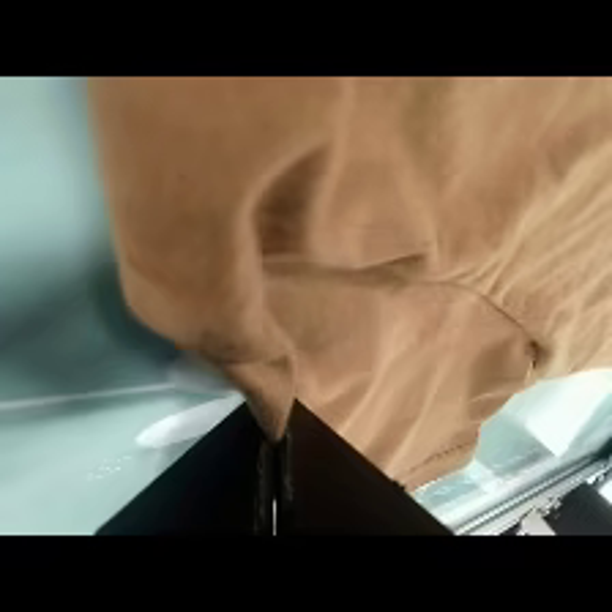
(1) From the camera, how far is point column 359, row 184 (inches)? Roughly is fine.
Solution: 6 inches
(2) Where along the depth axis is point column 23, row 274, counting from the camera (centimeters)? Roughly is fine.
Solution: 12 centimeters
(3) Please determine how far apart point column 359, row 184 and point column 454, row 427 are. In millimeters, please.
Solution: 193 millimeters
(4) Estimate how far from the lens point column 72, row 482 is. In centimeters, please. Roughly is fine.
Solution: 16 centimeters
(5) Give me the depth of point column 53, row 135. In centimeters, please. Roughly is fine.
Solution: 10 centimeters
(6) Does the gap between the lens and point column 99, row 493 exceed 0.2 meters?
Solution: no
